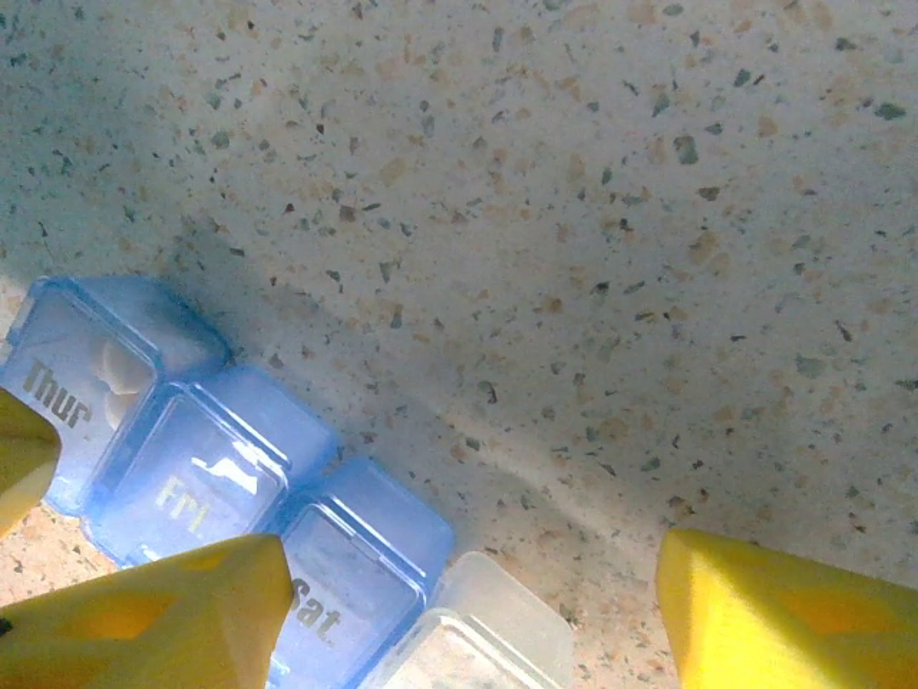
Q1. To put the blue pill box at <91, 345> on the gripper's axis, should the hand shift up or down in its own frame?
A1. up

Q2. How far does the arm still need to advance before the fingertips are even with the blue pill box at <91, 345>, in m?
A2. about 0.018 meters

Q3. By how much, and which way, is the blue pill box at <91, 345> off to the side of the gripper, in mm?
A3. left by 65 millimeters

